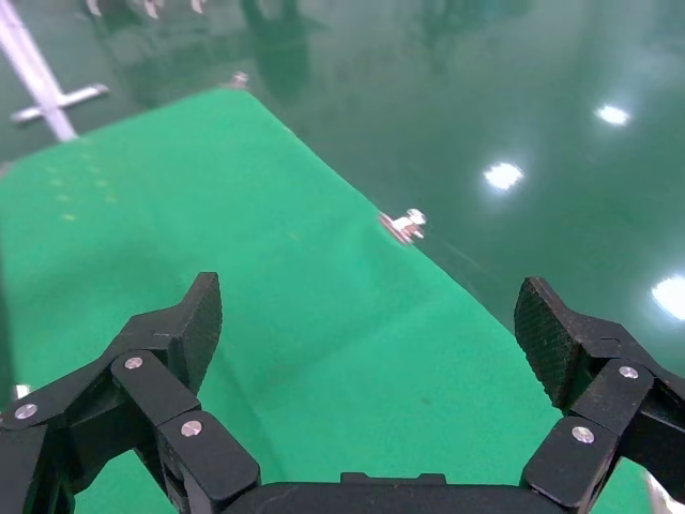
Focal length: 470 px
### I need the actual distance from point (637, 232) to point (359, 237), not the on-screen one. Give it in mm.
417 mm.

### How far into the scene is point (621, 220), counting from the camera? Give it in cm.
70.6 cm.

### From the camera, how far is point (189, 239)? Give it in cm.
81.3 cm.

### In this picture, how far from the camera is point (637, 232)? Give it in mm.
688 mm.

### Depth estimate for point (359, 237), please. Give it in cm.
76.3 cm.

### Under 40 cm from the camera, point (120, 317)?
No.

